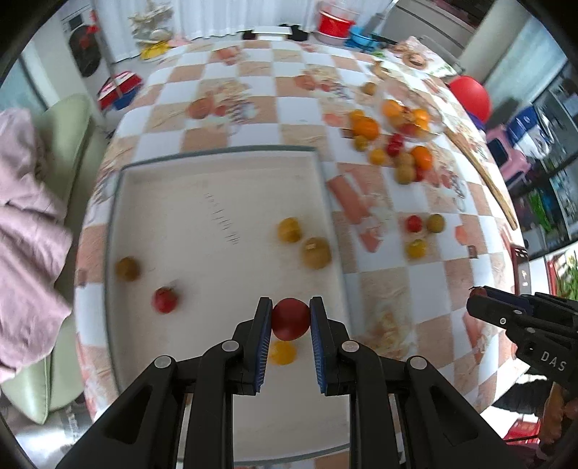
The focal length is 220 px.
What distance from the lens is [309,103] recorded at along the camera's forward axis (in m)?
0.28

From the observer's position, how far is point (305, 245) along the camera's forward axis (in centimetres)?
19.6

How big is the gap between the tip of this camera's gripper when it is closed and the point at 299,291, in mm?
70

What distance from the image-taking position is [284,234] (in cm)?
19.7

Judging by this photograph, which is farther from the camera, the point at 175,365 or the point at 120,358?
the point at 120,358

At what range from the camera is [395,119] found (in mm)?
257

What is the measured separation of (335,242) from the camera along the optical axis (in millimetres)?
190

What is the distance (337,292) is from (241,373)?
129 mm

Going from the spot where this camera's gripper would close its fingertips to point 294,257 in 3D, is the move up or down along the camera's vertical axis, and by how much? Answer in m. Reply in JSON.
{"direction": "up", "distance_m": 0.024}

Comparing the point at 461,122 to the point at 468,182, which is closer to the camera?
the point at 468,182

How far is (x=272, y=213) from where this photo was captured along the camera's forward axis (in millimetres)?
217

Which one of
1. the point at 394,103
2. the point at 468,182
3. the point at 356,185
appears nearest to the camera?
the point at 356,185

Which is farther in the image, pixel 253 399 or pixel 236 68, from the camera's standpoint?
pixel 236 68

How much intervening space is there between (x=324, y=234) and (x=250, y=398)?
0.17 metres

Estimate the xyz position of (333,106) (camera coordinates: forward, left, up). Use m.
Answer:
(0.288, -0.065, 0.214)

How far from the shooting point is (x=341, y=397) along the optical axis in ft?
0.58

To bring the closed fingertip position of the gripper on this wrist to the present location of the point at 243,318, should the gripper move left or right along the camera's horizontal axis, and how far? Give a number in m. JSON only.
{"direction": "left", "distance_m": 0.042}

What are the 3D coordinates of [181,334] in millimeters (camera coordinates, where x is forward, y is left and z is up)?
(172, 98, -80)

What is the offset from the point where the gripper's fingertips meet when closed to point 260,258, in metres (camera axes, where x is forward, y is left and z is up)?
(0.072, 0.028, 0.024)

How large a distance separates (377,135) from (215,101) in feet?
0.77

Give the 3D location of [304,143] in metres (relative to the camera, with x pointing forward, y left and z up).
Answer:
(0.256, -0.017, 0.129)

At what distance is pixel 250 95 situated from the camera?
27.4 cm

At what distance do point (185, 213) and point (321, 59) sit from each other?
0.42 m

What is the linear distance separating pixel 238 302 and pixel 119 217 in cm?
14.9

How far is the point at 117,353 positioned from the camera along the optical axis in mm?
135

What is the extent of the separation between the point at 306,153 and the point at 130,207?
0.20 meters

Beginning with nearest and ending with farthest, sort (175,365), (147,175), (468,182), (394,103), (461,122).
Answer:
(175,365)
(147,175)
(394,103)
(468,182)
(461,122)
